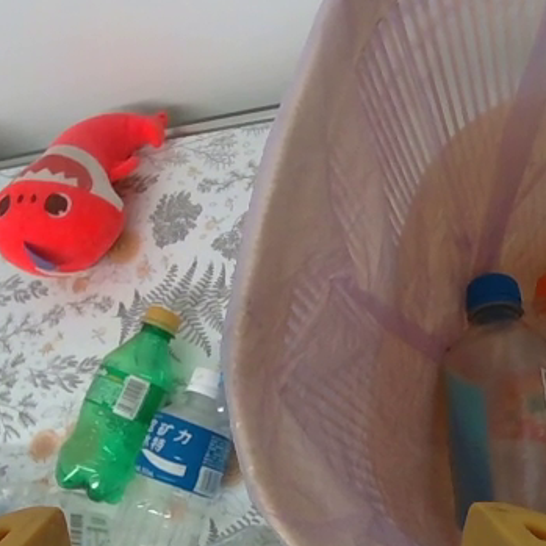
If someone who confuses left with right were asked to point at the object on the right here, which would they point at, the blue cap near [492, 288] or the green bottle near [130, 387]?
=> the green bottle
Want the blue cap near [492, 288] closer to the image centre? Push it from which side, left or right?
=> right
